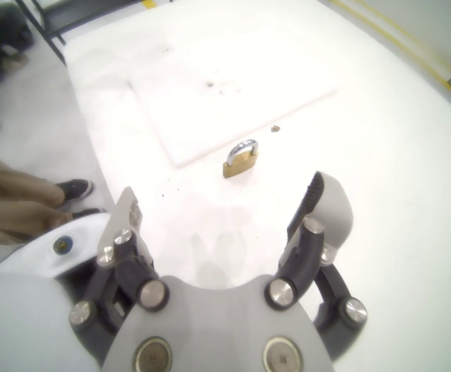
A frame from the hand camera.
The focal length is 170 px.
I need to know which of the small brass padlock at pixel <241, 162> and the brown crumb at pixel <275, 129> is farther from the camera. The brown crumb.
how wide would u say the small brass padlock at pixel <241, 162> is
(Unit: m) 0.051 meters.
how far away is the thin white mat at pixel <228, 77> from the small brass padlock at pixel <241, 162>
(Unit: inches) 6.7 inches.
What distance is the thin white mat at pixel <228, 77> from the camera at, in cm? 28.4 centimeters.
